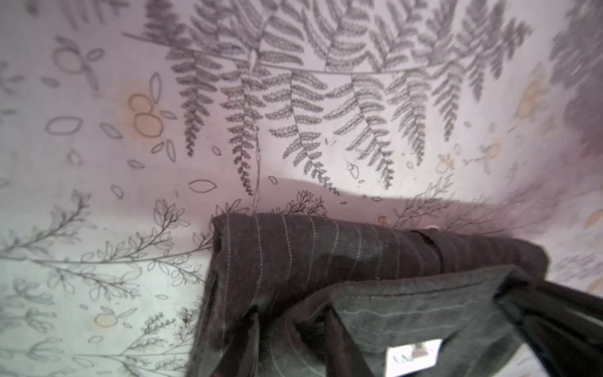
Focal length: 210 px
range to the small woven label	111 mm.
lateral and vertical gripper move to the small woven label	Right 62 mm; down 32 mm.
